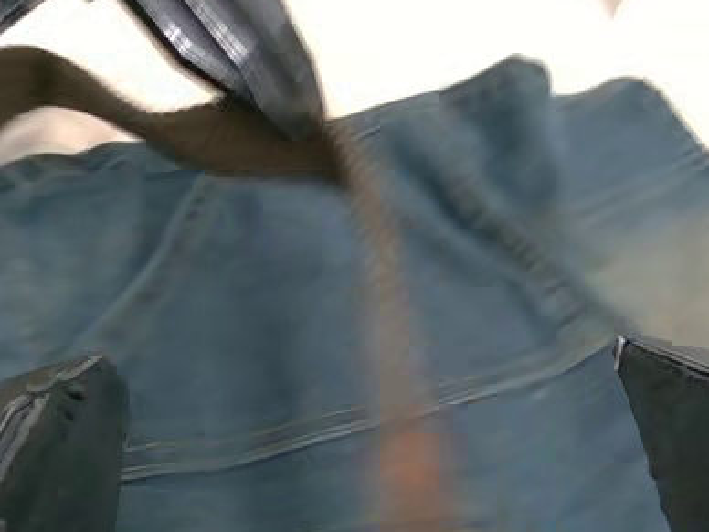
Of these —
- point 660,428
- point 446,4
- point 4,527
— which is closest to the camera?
point 4,527

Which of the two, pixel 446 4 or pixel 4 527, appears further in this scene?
pixel 446 4

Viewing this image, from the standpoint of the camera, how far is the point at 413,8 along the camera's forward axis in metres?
0.460

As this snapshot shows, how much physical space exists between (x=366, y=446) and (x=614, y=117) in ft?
0.907

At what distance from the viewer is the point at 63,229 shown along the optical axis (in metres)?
0.254

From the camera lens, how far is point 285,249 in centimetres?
28.5

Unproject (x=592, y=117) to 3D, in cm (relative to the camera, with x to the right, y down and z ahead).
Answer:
(13.4, -8.3, 41.2)

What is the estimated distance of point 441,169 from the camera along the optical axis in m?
0.346

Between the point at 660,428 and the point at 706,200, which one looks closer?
the point at 660,428

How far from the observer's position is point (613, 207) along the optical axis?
14.37 inches

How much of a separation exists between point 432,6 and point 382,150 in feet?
0.557

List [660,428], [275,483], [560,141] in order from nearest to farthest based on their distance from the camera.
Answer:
[660,428] < [275,483] < [560,141]

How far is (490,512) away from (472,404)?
0.141 feet

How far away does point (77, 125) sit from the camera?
304 mm

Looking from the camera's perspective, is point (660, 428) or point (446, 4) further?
point (446, 4)

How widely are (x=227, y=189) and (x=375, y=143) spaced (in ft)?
0.275

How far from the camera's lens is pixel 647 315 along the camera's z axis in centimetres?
31.7

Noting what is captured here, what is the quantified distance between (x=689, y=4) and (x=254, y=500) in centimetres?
47.8

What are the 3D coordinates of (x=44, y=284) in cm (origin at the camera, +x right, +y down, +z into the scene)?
(-10.5, 0.6, 23.7)

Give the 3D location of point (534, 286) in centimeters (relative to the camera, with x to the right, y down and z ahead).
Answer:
(7.7, 0.9, 31.1)

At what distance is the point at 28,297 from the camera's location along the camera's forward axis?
0.232 metres

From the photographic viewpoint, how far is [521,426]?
0.848ft

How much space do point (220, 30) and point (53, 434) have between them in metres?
0.188
